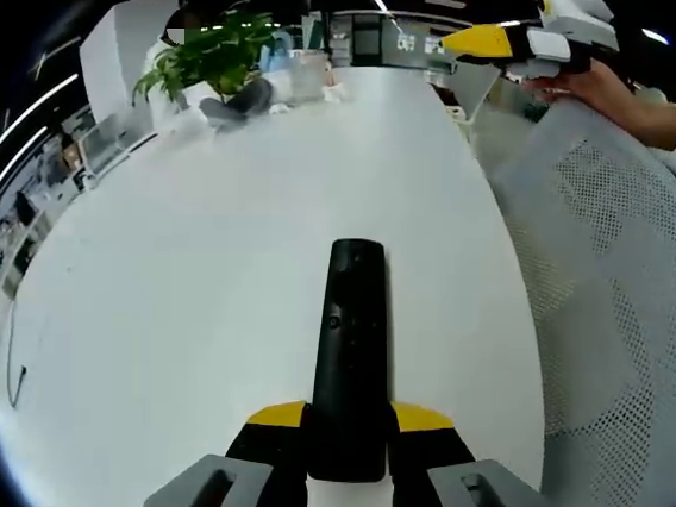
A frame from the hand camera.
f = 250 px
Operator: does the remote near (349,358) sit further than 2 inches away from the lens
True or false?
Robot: true
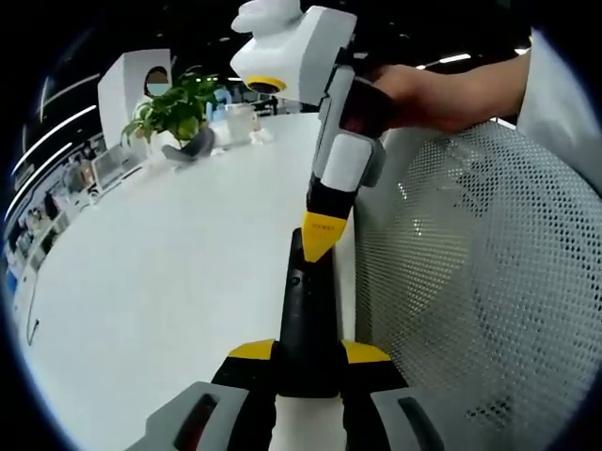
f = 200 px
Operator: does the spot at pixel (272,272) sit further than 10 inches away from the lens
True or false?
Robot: false
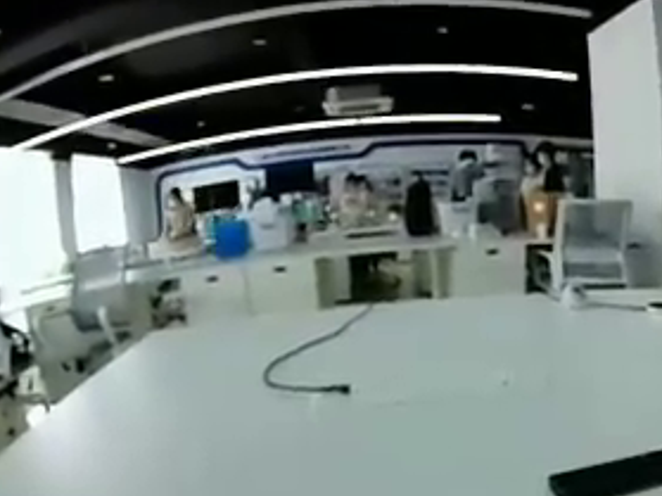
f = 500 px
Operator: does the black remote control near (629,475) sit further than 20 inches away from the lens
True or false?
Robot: false
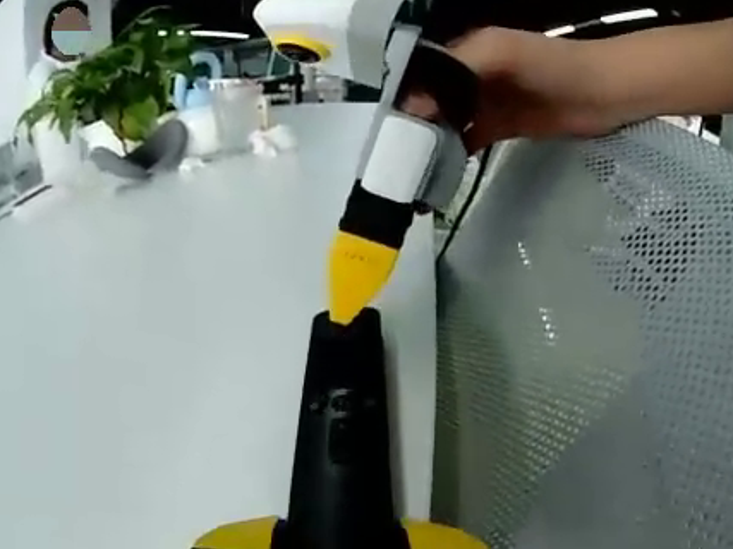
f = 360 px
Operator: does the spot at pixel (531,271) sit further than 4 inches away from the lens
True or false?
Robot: true
